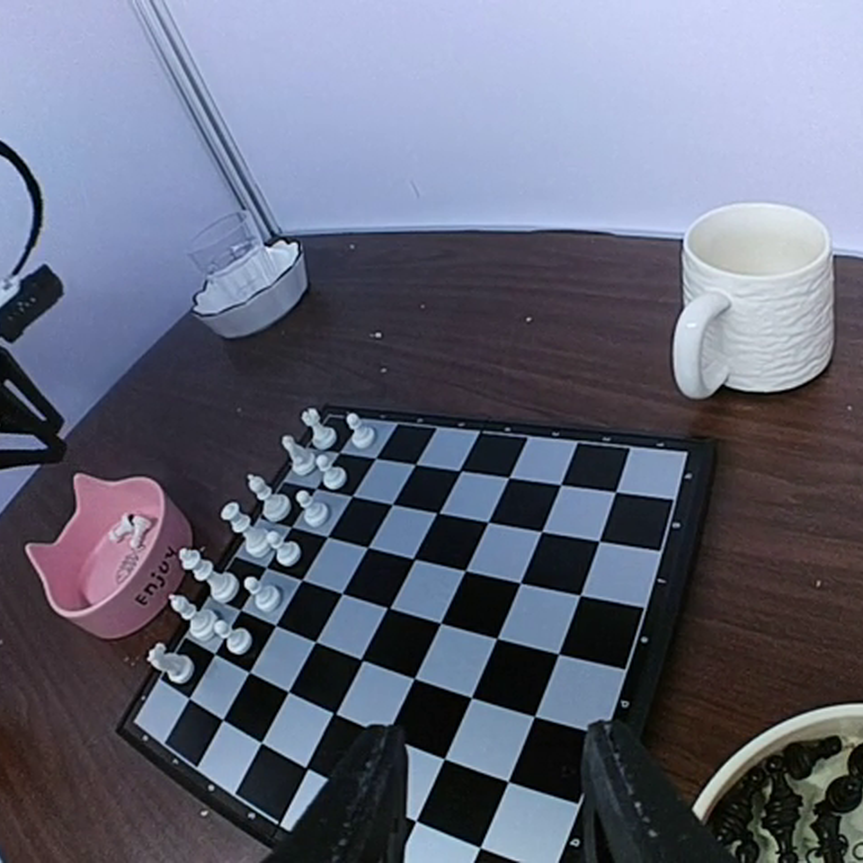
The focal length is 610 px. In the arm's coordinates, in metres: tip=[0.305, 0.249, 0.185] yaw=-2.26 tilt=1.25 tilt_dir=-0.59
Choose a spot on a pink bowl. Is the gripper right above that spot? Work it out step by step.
Pink bowl: at (126, 597)
Where the gripper would land: (621, 855)
Gap right in the picture ≈ -0.296 m
Gap up in the picture ≈ 0.147 m
Picture right, in the arm's axes = (cos(yaw), sin(yaw)) = (cos(-2.26), sin(-2.26)) = (-0.636, -0.772)
Picture up, in the arm's axes = (-sin(yaw), cos(yaw)) = (0.772, -0.636)
Move = gap right × picture right + gap up × picture up = -0.296 × (-0.636, -0.772) + 0.147 × (0.772, -0.636) = (0.302, 0.135) m
New position = tip + move = (0.305, 0.249) + (0.302, 0.135) = (0.607, 0.384) m
Length of the move = √(0.302² + 0.135²) = 0.331 m
Lined up (within 0.02 m)? 0.331 ≥ 0.02, so no
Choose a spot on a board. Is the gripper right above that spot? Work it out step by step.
Board: at (482, 601)
Where the gripper would land: (621, 855)
Gap right in the picture ≈ -0.053 m
Gap up in the picture ≈ 0.127 m
Picture right, in the arm's axes = (cos(yaw), sin(yaw)) = (cos(-2.26), sin(-2.26)) = (-0.636, -0.772)
Picture up, in the arm's axes = (-sin(yaw), cos(yaw)) = (0.772, -0.636)
Move = gap right × picture right + gap up × picture up = -0.053 × (-0.636, -0.772) + 0.127 × (0.772, -0.636) = (0.132, -0.040) m
New position = tip + move = (0.305, 0.249) + (0.132, -0.040) = (0.437, 0.209) m
Length of the move = √(0.132² + (-0.040)²) = 0.138 m
Lined up (within 0.02 m)? 0.138 ≥ 0.02, so no
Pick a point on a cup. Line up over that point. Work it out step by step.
Cup: at (754, 328)
Where the gripper would land: (621, 855)
Gap right in the picture ≈ 0.121 m
Gap up in the picture ≈ 0.242 m
Picture right, in the arm's axes = (cos(yaw), sin(yaw)) = (cos(-2.26), sin(-2.26)) = (-0.636, -0.772)
Picture up, in the arm's axes = (-sin(yaw), cos(yaw)) = (0.772, -0.636)
Move = gap right × picture right + gap up × picture up = 0.121 × (-0.636, -0.772) + 0.242 × (0.772, -0.636) = (0.110, -0.247) m
New position = tip + move = (0.305, 0.249) + (0.110, -0.247) = (0.415, 0.002) m
Length of the move = √(0.110² + (-0.247)²) = 0.270 m
Lined up to begin with (within 0.02 m)? 0.270 ≥ 0.02, so no
